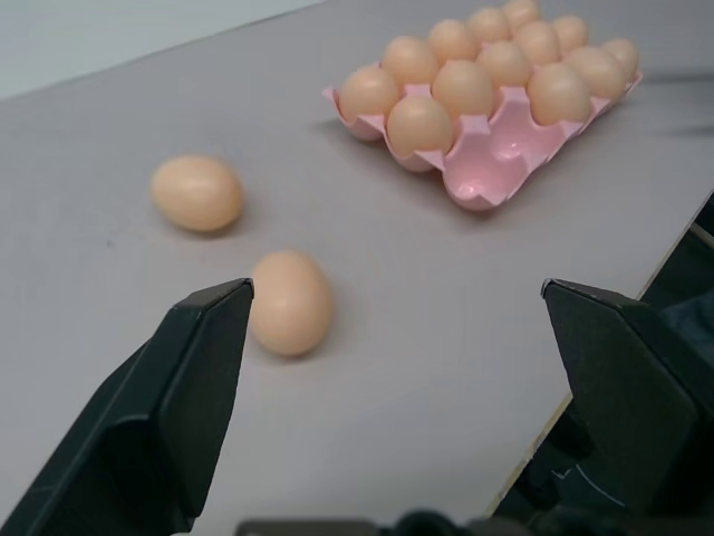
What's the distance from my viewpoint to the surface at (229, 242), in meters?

Approximately 0.232 meters.

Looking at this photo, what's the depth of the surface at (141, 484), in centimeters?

6.2 centimeters.

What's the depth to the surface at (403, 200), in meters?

Depth: 0.266 meters.

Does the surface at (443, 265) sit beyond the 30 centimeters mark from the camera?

no

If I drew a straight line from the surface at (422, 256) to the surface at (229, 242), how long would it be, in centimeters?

Approximately 10.3 centimeters.

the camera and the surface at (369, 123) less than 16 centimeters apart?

no

